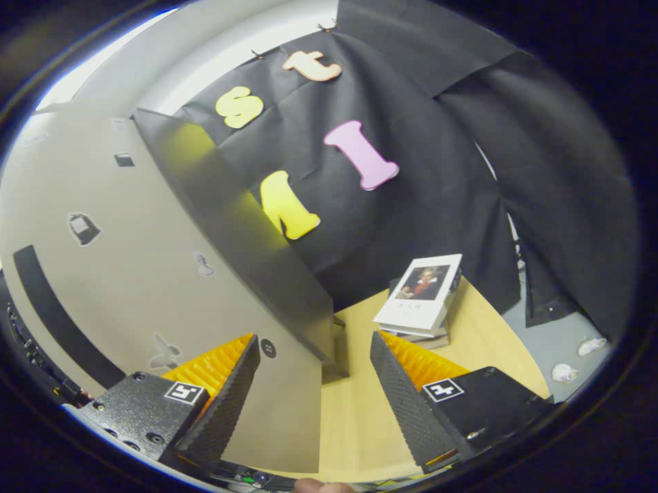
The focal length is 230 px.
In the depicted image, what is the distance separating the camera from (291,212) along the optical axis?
0.839m

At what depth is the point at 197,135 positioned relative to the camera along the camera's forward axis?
0.566 m

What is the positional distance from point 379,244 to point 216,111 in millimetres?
918

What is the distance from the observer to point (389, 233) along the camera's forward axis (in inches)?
32.86

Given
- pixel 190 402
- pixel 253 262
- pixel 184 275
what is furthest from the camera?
pixel 253 262

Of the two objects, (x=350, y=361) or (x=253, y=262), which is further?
(x=350, y=361)

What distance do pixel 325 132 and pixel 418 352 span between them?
829mm

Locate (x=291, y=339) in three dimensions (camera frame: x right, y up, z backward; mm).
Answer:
(-71, -208, -406)

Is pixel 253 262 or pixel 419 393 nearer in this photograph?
pixel 419 393

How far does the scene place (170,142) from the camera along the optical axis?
38.0cm

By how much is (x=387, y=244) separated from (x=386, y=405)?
2.066 feet

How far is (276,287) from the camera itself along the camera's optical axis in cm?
45.6

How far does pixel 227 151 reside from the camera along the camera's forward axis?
769mm

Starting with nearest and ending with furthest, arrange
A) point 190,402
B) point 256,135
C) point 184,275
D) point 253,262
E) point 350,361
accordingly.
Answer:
point 190,402
point 184,275
point 253,262
point 350,361
point 256,135

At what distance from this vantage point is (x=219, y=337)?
247mm

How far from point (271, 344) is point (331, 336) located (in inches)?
9.89

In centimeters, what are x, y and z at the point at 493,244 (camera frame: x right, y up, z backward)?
(74.1, 3.2, -81.7)

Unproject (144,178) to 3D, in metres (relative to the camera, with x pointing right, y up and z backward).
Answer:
(-0.301, 0.142, -0.267)

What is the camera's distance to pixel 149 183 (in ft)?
0.907

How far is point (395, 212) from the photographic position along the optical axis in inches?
31.90

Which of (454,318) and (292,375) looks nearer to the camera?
(292,375)

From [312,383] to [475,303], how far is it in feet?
1.538

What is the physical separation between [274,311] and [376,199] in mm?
590
